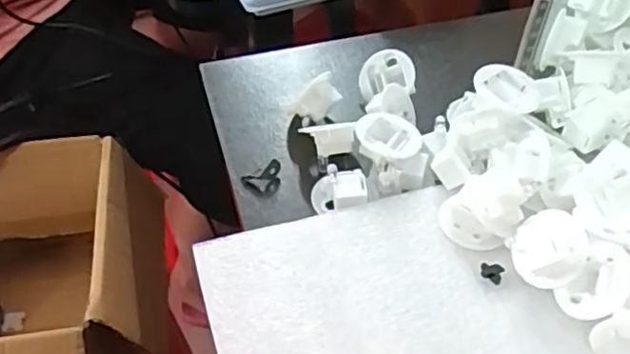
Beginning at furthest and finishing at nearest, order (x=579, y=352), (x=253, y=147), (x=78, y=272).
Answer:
(x=78, y=272), (x=253, y=147), (x=579, y=352)

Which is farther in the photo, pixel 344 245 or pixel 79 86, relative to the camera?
pixel 79 86

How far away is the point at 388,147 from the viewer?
0.313 m

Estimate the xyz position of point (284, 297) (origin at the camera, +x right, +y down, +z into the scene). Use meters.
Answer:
(-0.013, 0.051, 0.270)

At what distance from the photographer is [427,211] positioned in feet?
0.987

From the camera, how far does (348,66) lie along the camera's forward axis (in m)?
0.391

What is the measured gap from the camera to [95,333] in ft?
1.515

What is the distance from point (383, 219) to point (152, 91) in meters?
0.465

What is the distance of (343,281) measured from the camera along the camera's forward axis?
276mm

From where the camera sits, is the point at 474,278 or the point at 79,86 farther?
the point at 79,86

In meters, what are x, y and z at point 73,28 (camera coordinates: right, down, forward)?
(-0.273, -0.168, 0.722)

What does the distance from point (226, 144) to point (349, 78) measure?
0.292ft

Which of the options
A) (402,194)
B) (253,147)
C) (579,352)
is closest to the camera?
(579,352)

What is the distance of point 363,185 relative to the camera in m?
0.306

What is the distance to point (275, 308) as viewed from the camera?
26.6cm

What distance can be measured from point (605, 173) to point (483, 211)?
5.6cm

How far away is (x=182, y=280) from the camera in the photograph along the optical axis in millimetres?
1071

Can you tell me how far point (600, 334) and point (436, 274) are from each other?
6.9 cm

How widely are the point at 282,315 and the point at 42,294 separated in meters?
0.469

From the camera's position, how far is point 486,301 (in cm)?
27.0

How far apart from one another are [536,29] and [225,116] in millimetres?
171

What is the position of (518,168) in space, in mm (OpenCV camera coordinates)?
(93, -4, 291)

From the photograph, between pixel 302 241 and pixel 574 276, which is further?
pixel 302 241
